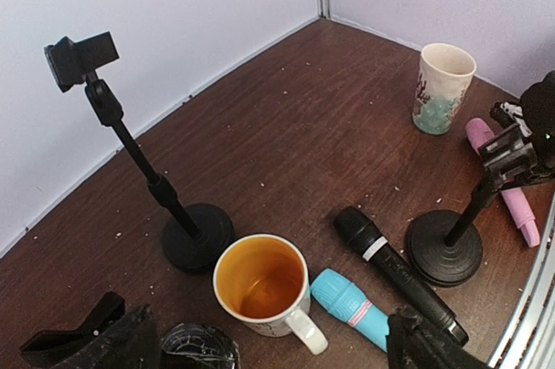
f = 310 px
What's the approach-axis offset to the beige cup at (443, 89) from the fingertips? In centimeters, please. Round it.
Answer:
Around 36 cm to go.
What's the approach-axis offset to the light blue microphone at (338, 295) from the fingertips? In centimeters, please. Round it.
Answer:
Around 17 cm to go.
What's the approach-axis offset to the short stand at (198, 233) from the fingertips? In centimeters, please. Round it.
Answer:
Around 28 cm to go.
What's the approach-axis offset to the orange-lined mug from the fingertips? In centimeters, please. Round it.
Answer:
Around 21 cm to go.
What's the approach-axis offset to the black microphone at (358, 231) from the fingertips? In centimeters, please. Round it.
Answer:
Around 23 cm to go.
how far left or right do the fingers have to go to be in line with the beige cup at (443, 89)
In centimeters, please. Round it.
Answer:
26 cm to the right or so.
